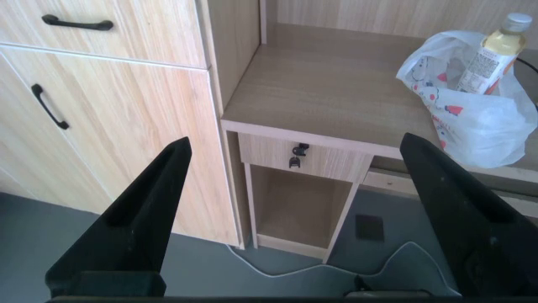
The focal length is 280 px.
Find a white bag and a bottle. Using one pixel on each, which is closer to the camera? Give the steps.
White bag: pixel (484, 124), depth ≈ 43.2 cm
Bottle: pixel (503, 45), depth ≈ 48.9 cm
Compare the depths: 43.2 < 48.9
Answer: white bag
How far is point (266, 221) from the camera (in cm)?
99.7
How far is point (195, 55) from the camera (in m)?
0.443
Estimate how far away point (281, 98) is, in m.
0.585
